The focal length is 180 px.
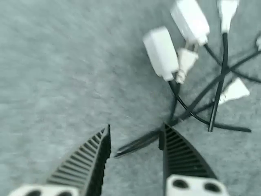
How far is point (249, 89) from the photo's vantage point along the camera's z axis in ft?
0.754

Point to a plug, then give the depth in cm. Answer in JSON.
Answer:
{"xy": [186, 60], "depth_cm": 22.4}

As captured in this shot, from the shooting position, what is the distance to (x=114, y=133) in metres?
0.225

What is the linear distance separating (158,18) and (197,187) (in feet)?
0.705

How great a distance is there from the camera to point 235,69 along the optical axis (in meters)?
0.232

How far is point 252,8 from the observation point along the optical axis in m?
0.239

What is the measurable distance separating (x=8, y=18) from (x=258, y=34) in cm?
32.3

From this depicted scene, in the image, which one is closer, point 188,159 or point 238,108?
point 188,159

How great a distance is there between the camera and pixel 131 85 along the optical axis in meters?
0.229

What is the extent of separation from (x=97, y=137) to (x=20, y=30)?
205 mm

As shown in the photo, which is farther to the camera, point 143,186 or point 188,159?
point 143,186

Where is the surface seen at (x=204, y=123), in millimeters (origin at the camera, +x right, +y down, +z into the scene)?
(93, 31, 227)

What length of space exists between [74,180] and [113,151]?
148mm

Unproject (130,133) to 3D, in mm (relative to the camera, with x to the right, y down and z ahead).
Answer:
(1, 43, 225)

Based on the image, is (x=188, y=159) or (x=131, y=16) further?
(x=131, y=16)

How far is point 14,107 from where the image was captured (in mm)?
227

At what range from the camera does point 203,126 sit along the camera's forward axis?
227 mm

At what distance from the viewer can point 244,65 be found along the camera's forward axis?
0.232 meters
